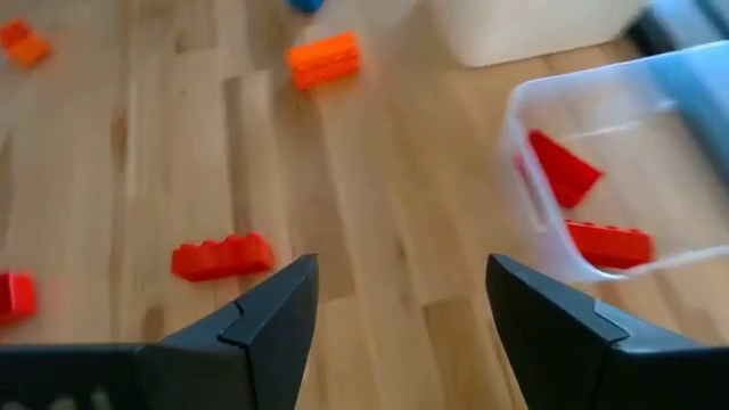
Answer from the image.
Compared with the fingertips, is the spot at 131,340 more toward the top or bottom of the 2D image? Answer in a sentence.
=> The spot at 131,340 is closer to the bottom edge than the fingertips.
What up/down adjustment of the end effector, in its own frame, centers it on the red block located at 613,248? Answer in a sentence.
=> The up/down offset of the red block located at 613,248 from the tool axis, in the end effector's frame, is 2.5 in down.
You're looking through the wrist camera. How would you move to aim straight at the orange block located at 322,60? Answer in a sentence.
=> The alignment correction needed for the orange block located at 322,60 in the gripper's own frame is 2.2 in to the left and 2.4 in up.
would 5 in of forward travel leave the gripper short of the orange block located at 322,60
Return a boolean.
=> True
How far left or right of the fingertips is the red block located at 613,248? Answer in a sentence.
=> For the fingers to line up with the red block located at 613,248, the hand should shift 6.3 in to the right.
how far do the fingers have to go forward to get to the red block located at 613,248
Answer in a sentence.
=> To be level with the red block located at 613,248, the gripper must still advance 5.4 in.
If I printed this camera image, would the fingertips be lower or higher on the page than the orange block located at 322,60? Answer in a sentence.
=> The fingertips are lower in the camera image.
